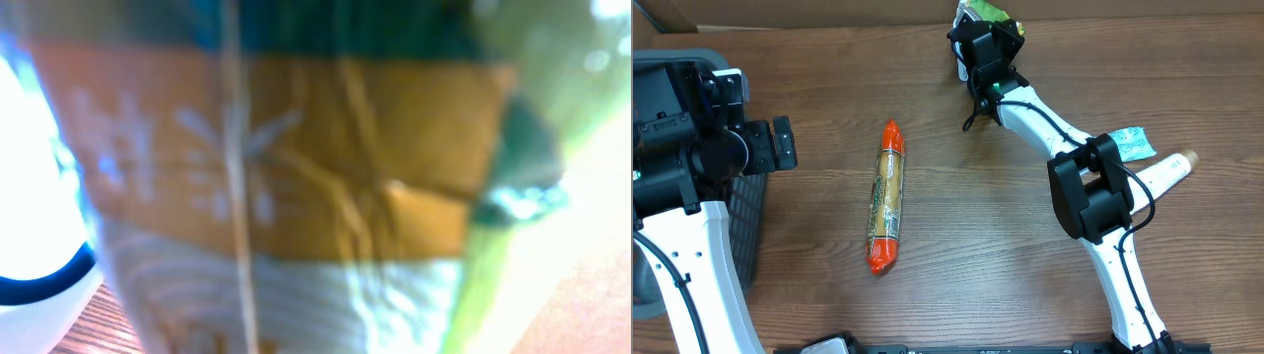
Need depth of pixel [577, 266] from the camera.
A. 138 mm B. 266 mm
B.
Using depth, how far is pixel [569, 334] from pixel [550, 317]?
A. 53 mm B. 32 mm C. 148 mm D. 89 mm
A.
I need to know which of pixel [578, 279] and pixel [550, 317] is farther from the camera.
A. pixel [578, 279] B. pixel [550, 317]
B.
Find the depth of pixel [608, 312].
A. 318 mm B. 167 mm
A.
